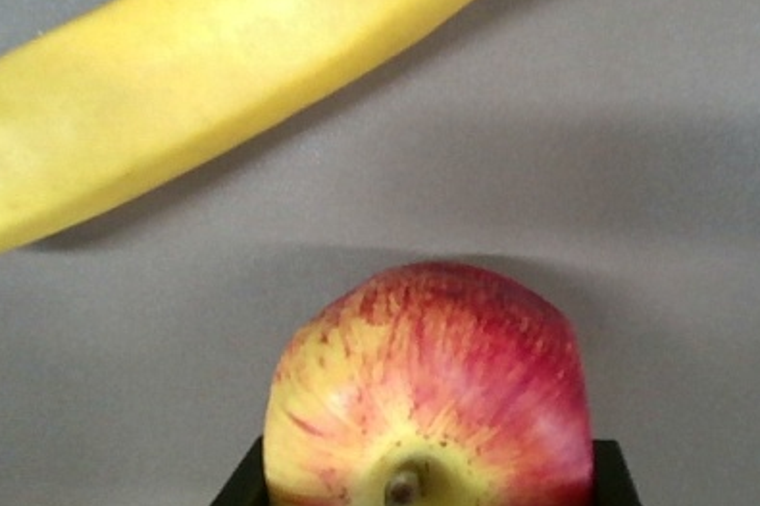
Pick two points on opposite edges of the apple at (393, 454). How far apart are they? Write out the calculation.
True size ≈ 6.1 cm
Edges: (264, 454), (591, 454)
Apparent size = 591 − 264 = 327 px
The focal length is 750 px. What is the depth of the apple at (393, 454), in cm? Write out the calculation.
Distance from the camera = focal length × true size / apparent size = 750 × 6.1 / 327 = 14.0 cm
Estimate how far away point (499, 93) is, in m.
0.190
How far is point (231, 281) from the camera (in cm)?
19.6
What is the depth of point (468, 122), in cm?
19.1
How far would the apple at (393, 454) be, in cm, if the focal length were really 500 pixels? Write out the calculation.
Distance from the camera = focal length × true size / apparent size = 500 × 6.1 / 327 = 9.3 cm
